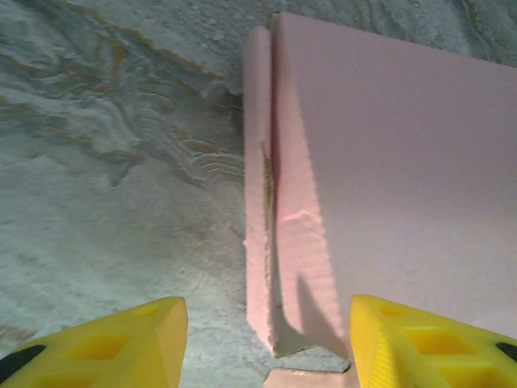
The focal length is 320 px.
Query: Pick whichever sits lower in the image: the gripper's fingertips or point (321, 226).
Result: The gripper's fingertips
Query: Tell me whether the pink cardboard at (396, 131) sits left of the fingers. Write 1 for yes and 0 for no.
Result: 0
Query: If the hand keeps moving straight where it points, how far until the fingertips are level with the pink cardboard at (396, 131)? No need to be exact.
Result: 7 centimetres
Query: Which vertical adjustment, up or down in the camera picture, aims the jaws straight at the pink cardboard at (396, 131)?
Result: Up
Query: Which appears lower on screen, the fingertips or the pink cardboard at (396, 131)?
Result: The fingertips
